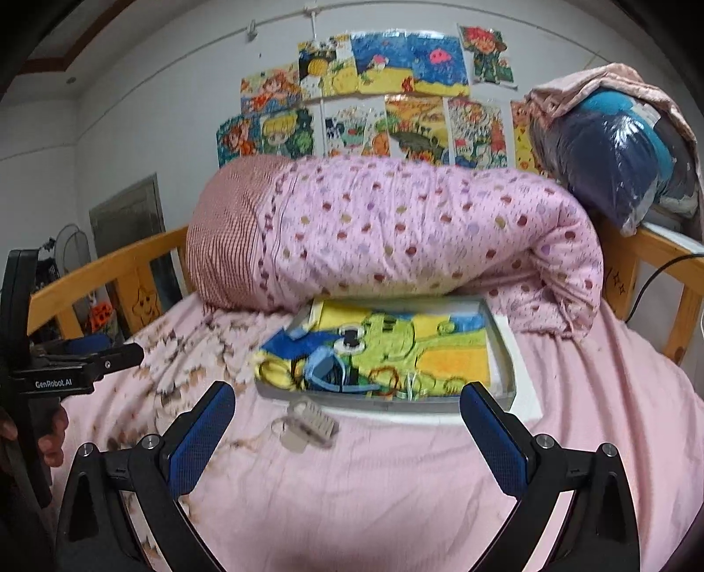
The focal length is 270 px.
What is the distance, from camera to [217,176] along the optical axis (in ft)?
2.090

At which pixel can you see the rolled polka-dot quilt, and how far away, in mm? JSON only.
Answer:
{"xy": [396, 229], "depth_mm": 441}

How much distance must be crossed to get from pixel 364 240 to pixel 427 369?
23.3cm

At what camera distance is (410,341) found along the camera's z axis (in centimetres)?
43.7

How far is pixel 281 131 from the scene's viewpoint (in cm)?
99.9

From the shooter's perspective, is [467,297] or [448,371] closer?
[448,371]

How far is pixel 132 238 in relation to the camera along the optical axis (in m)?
1.320

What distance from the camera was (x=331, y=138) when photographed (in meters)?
0.998

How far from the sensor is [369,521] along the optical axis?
18.9 centimetres

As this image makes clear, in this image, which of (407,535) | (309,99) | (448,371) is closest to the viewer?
(407,535)

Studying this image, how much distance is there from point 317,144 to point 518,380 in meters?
1.126

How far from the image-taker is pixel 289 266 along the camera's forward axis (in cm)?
47.3

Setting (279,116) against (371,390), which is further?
(279,116)

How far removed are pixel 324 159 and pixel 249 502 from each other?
2.282 feet

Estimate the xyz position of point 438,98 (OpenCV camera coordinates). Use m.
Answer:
(0.386, -0.887, 0.854)

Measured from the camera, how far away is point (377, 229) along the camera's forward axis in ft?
1.495

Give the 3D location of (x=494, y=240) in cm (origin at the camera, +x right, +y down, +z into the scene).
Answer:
(23.2, -10.4, 37.3)

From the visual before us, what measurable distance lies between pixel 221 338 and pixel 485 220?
53.1 centimetres
